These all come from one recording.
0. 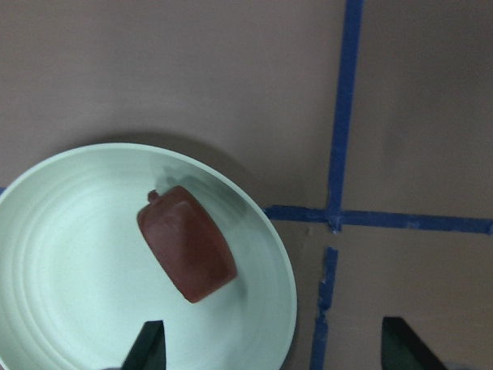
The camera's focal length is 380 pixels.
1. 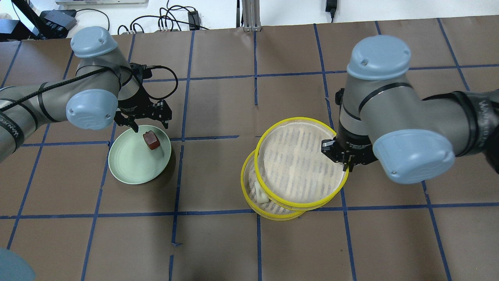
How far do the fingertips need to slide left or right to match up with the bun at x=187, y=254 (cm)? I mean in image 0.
left: 4.3 centimeters
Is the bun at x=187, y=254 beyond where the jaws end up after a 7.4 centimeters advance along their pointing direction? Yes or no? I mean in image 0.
no
